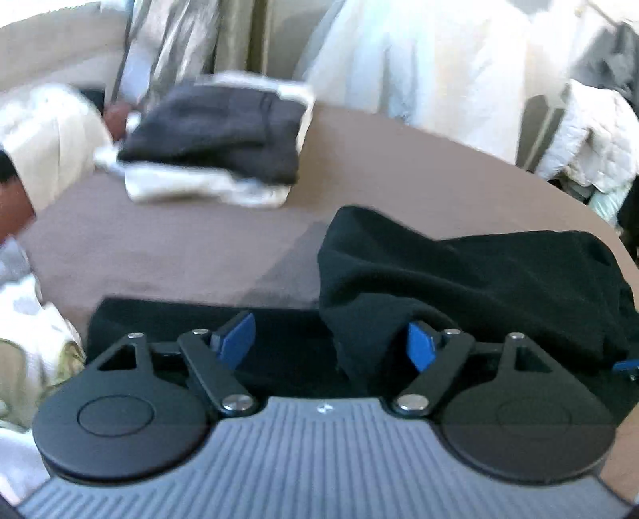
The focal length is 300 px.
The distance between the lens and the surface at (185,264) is 323 mm.
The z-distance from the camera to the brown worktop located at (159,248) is 328 mm.
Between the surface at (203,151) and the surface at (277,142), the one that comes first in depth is the surface at (203,151).
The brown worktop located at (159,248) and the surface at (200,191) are 102 mm apart.
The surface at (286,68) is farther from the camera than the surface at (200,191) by 788 mm.
